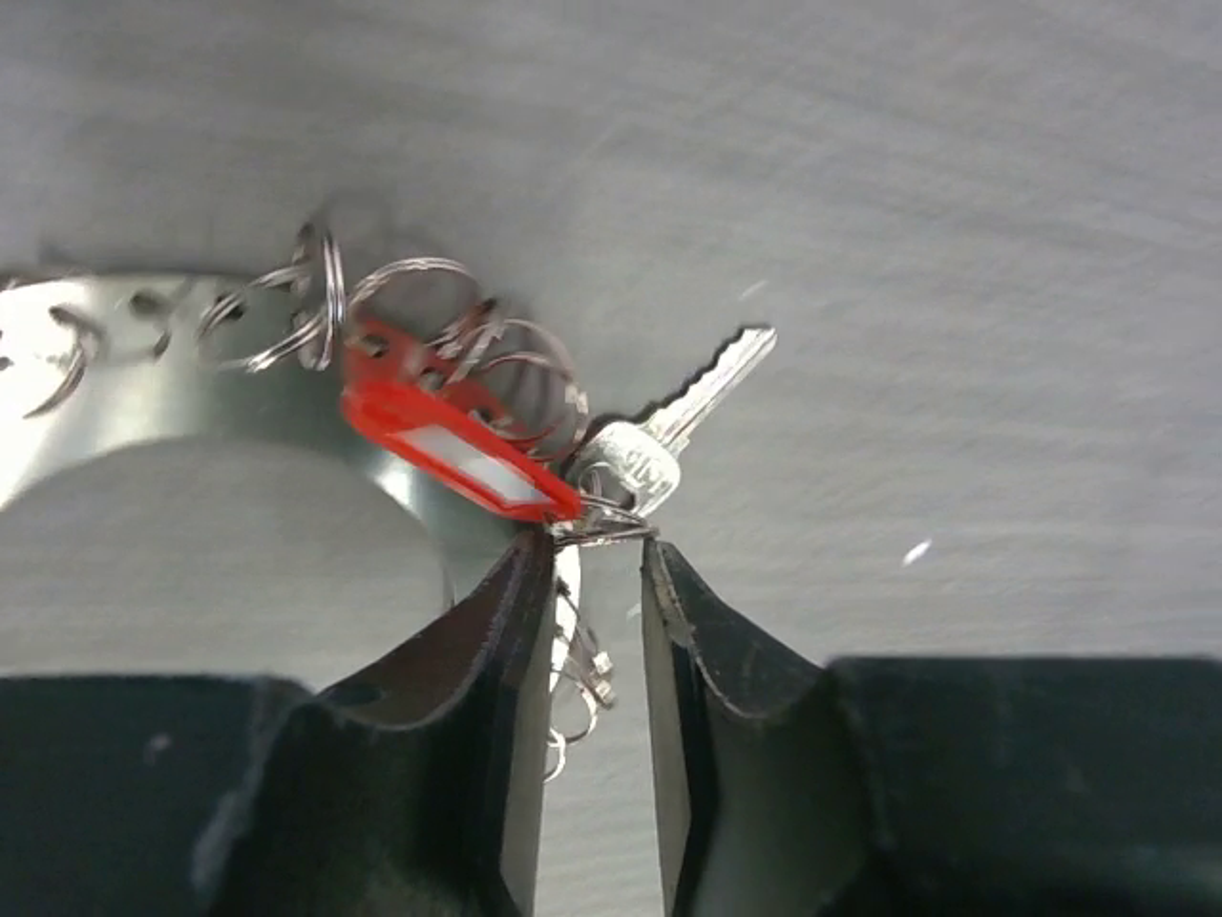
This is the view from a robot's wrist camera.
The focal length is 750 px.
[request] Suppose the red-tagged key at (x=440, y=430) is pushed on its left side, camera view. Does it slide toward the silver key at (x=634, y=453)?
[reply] yes
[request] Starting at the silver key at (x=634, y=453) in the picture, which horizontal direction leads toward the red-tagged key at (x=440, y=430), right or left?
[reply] left
